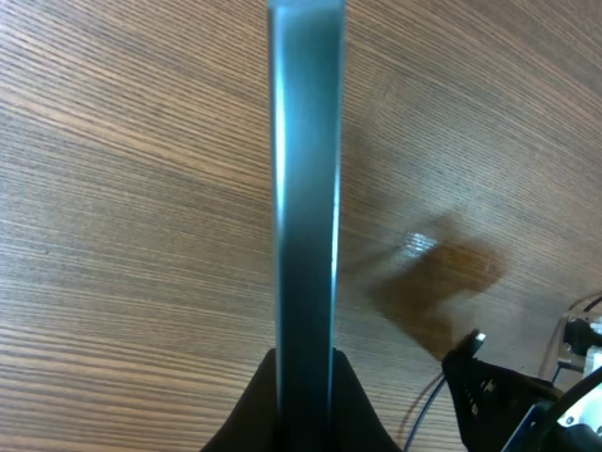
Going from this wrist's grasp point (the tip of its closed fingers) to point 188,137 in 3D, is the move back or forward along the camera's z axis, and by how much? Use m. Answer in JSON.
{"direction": "forward", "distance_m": 0.128}

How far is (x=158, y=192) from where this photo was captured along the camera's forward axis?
230 mm

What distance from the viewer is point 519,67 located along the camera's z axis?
262 millimetres

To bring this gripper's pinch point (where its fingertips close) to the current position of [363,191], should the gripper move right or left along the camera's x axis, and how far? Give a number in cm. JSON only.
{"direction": "right", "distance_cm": 4.0}

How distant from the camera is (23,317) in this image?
9.34 inches

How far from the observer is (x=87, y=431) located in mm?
283

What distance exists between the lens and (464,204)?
29.4cm

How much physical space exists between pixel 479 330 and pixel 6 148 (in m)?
0.365

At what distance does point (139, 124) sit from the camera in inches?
8.41

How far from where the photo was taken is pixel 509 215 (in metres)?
0.310

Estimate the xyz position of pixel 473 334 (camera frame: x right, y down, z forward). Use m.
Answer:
(0.153, 0.096, 0.356)

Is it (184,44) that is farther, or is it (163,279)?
(163,279)

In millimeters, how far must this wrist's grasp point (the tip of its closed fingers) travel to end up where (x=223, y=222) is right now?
165

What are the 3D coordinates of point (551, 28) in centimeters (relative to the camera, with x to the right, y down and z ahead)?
(16.1, -12.7, 25.7)

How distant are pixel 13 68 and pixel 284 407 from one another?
0.206m

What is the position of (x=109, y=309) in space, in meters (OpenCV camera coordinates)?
(-0.117, 0.051, 0.250)

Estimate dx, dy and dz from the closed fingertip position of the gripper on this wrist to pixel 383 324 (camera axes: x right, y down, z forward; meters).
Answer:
(0.064, 0.044, 0.225)

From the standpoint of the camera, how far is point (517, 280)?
34.3 cm

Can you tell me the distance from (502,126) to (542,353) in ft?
0.822

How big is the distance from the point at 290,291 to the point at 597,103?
0.333 metres

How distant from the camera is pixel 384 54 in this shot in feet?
0.769

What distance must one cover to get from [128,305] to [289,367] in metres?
0.216

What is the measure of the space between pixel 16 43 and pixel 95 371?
195 millimetres

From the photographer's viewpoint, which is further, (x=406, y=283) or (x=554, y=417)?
(x=406, y=283)

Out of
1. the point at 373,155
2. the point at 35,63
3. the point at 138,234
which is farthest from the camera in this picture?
the point at 373,155

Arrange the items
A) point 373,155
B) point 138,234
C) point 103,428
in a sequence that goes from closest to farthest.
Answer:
point 138,234 → point 373,155 → point 103,428
